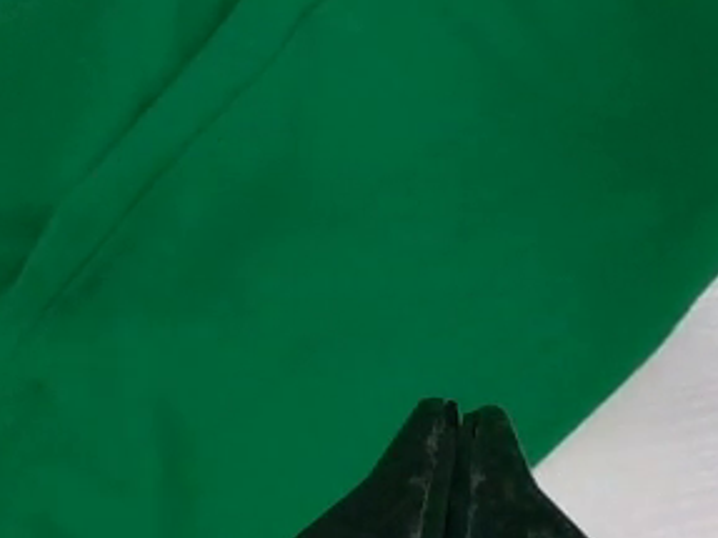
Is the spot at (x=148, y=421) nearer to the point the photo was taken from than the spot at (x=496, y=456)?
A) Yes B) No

B

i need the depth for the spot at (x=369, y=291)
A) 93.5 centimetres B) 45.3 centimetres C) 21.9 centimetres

C

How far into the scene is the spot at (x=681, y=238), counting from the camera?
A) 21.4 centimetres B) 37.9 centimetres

A

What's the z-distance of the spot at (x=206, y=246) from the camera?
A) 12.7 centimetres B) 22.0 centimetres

B

